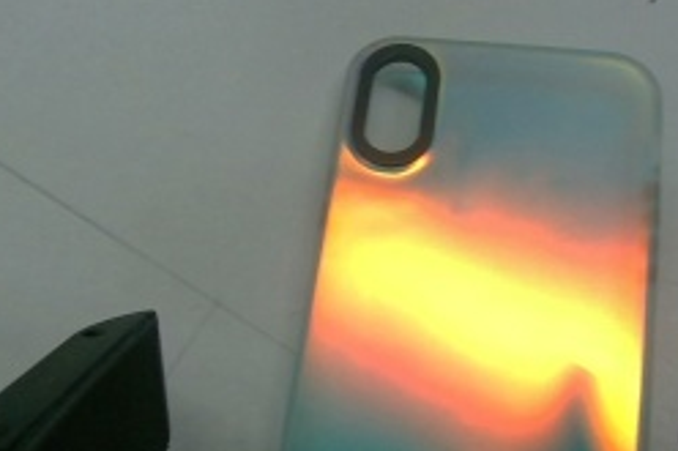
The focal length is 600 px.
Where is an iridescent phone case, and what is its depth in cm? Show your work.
Pixel: (485, 353)
Endpoints: (303, 336), (647, 358)
Size in pixels = √((647 − 303)² + (358 − 336)²) = 345 px
Actual size ≈ 7.7 cm
Distance = focal length × actual size / size in pixels = 600 × 7.7 / 345 = 13.4 cm
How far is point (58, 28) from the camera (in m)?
0.162
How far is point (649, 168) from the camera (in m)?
0.143
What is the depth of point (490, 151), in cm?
14.3
